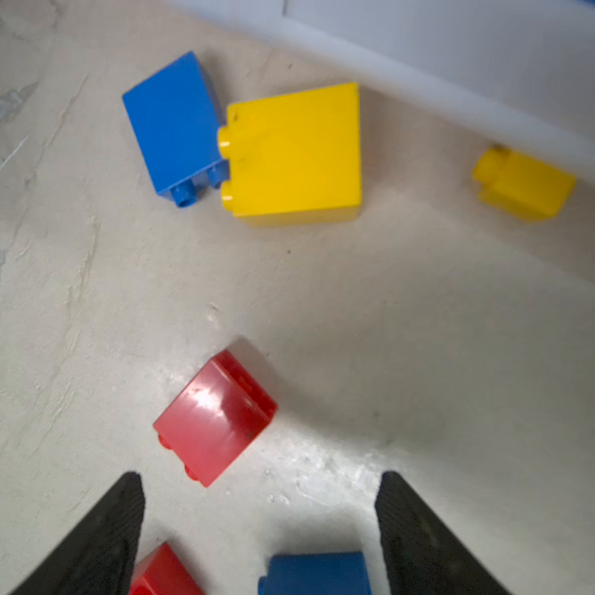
Input: In the picture, if the dark blue lego located at (x=172, y=109) slid a little to the right, would the sideways gap between the dark blue lego located at (x=172, y=109) and the small yellow lego located at (x=288, y=138) widen?
Output: no
Input: Tap the small yellow lego located at (x=288, y=138) on its right side, camera view. Does the small yellow lego located at (x=288, y=138) end up farther or closer, relative to the dark blue lego located at (x=172, y=109)?
Output: closer
